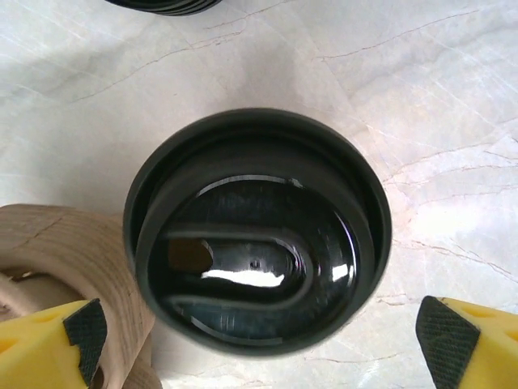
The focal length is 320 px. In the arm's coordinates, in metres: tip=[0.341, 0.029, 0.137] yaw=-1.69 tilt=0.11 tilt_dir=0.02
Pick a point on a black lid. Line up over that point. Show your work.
Black lid: at (257, 235)
Going straight down, the gripper lands at: (260, 298)
Gap right in the image ≈ -0.001 m
Gap up in the image ≈ 0.023 m
Image right, in the arm's axes = (cos(yaw), sin(yaw)) = (cos(-1.69), sin(-1.69)) = (-0.119, -0.993)
Image up, in the arm's axes = (-sin(yaw), cos(yaw)) = (0.993, -0.119)
Move = gap right · image right + gap up · image up = -0.001 · (-0.119, -0.993) + 0.023 · (0.993, -0.119) = (0.023, -0.002) m
Target = tip + move = (0.341, 0.029) + (0.023, -0.002) = (0.364, 0.027) m
Distance to move = √(0.023² + (-0.002)²) = 0.023 m
Lined up already (within 0.02 m)? 0.023 ≥ 0.02, so no
